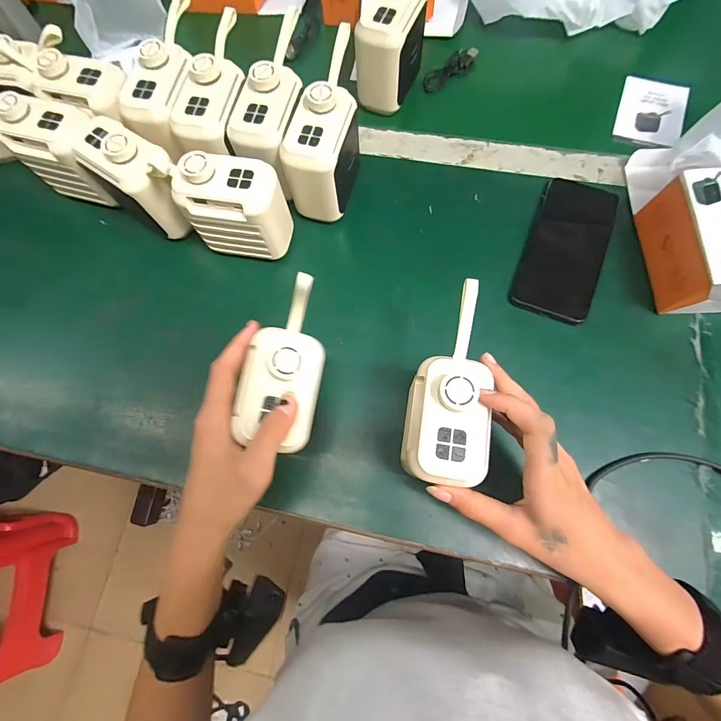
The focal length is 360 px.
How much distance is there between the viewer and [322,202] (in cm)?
35.6

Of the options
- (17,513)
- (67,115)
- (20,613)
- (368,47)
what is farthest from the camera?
(17,513)

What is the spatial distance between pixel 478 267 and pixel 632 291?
0.150m

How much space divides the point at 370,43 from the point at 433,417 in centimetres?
38.5

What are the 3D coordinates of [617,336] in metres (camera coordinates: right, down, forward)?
(0.248, -0.023, 0.350)

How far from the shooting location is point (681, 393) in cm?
33.3

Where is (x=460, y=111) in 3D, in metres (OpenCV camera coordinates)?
(0.166, -0.412, 0.602)

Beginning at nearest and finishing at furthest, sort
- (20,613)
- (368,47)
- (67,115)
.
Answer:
1. (67,115)
2. (368,47)
3. (20,613)

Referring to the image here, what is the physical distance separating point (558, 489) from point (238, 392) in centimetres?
21.9

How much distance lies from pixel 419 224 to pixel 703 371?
0.306 m

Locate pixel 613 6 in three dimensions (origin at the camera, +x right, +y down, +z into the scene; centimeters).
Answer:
(30.5, -42.7, 43.9)

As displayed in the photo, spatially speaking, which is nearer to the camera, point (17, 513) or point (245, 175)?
point (245, 175)

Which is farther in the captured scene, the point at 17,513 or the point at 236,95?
the point at 17,513

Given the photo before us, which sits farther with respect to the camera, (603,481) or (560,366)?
(560,366)

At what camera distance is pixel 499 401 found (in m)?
0.234

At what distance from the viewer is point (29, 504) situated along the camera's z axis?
3.547ft

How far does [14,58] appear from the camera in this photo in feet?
1.153

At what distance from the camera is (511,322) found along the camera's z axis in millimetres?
368

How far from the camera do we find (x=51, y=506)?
1.123 m

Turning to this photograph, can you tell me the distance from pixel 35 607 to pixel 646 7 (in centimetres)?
166.4

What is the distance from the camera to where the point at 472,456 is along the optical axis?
0.794 ft

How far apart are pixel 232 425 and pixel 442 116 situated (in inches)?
24.43

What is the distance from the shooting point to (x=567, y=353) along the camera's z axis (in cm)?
35.7
